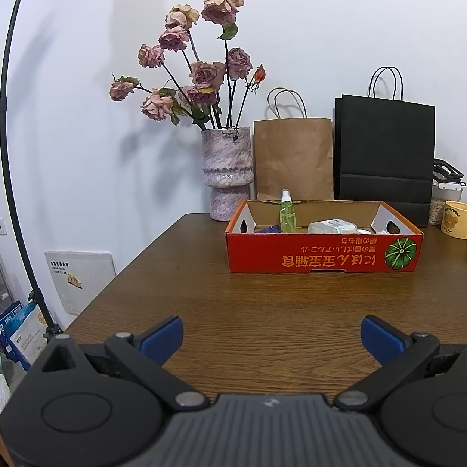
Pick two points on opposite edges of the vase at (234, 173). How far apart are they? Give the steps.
Real span ~ 12.6 cm
Edge pixels: (204, 176), (253, 172)
Apparent span = sqrt((253 - 204)**2 + (176 - 172)**2) = 49 px
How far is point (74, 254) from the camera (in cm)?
93.0
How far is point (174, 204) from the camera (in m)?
0.83
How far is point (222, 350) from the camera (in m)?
0.29
